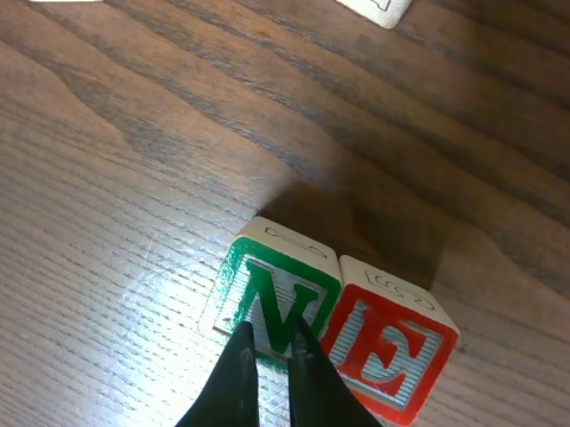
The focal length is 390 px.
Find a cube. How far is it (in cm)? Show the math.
Location: (387, 343)
Opposite edges: (331, 317), (439, 371)
Span in pixels = √((439 - 331)² + (371 - 317)²) = 121 px
Actual span ≈ 2.9 cm
Depth = focal length × actual span / span in pixels = 390 × 2.9 / 121 = 9.3 cm
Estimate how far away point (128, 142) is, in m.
0.13
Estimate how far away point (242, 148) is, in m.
0.12
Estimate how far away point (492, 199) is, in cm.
11.5
